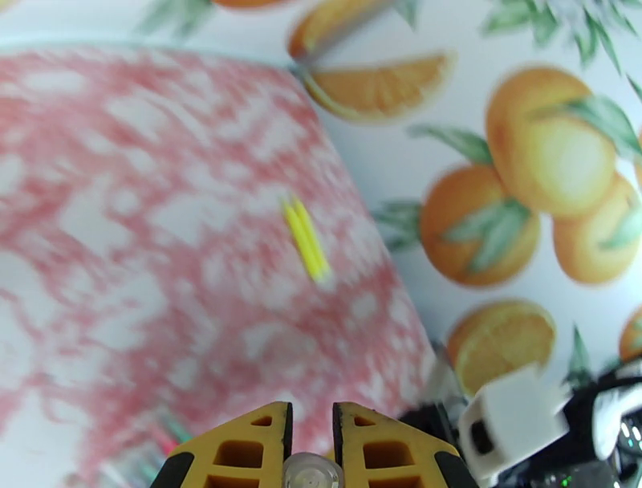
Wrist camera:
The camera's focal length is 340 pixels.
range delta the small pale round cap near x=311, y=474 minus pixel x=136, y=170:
-25 centimeters.
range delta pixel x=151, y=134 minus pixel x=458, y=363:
-41 centimeters.
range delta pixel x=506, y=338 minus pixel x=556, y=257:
10 centimeters.
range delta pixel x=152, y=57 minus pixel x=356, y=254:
-21 centimeters.
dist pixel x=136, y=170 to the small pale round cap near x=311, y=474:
33 centimeters.
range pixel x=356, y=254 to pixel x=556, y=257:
43 centimeters.
